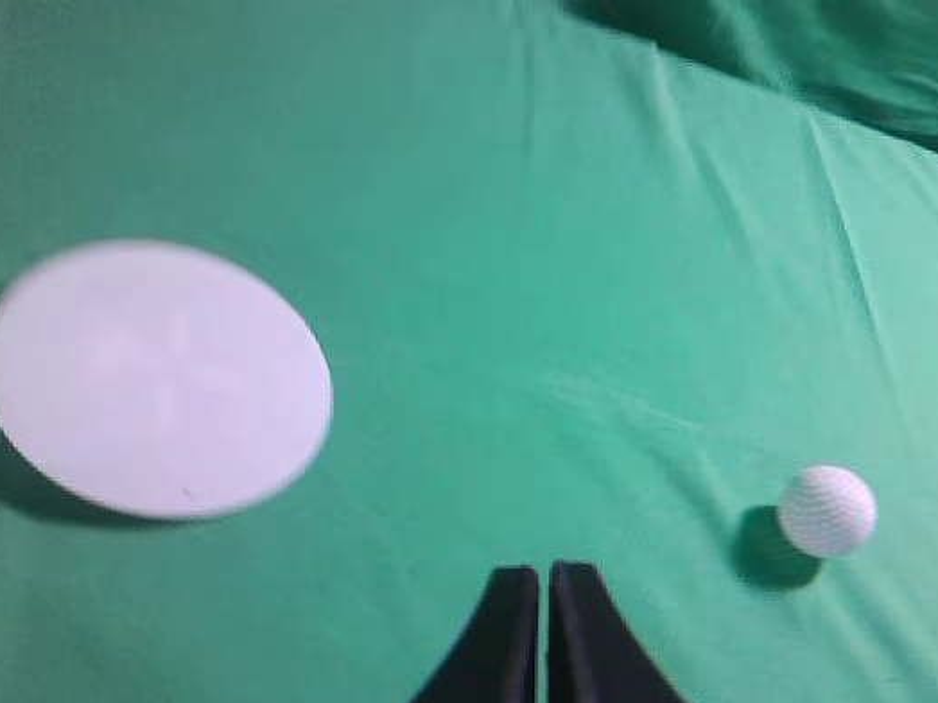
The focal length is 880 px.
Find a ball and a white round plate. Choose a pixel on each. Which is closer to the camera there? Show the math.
Ball: pixel (827, 512), depth ≈ 37.0 cm
White round plate: pixel (153, 377), depth ≈ 32.5 cm
Compare the depths: 32.5 < 37.0
Closer: white round plate
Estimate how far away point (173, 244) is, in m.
0.377
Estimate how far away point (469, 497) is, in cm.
35.2
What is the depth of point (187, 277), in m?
0.354
